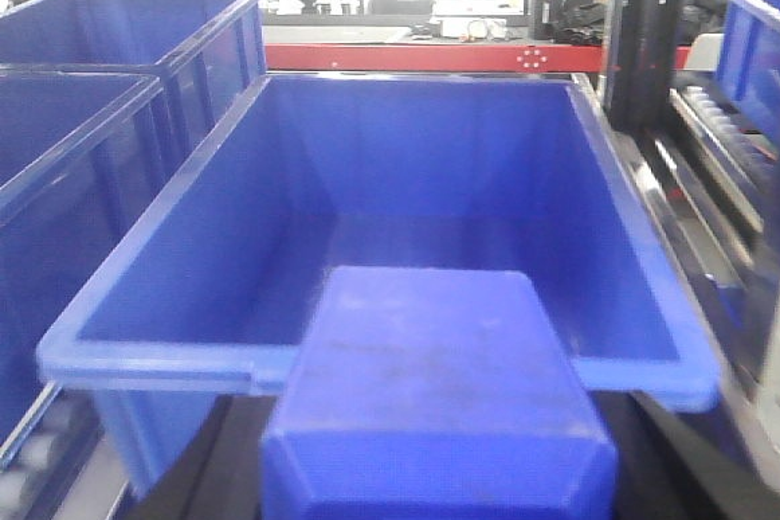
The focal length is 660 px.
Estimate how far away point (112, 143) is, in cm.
60.7
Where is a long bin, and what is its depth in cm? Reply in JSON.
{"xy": [324, 172], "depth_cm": 78.6}
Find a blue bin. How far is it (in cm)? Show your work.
Location: (439, 454)
Opposite edges: (263, 434), (606, 434)
Apparent size = 606 - 263 = 343 px
Actual size ≈ 3.8 cm
Depth = focal length × actual size / apparent size = 660 × 3.8 / 343 = 7.3 cm
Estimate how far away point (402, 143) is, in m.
0.769
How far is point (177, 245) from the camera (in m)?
0.472
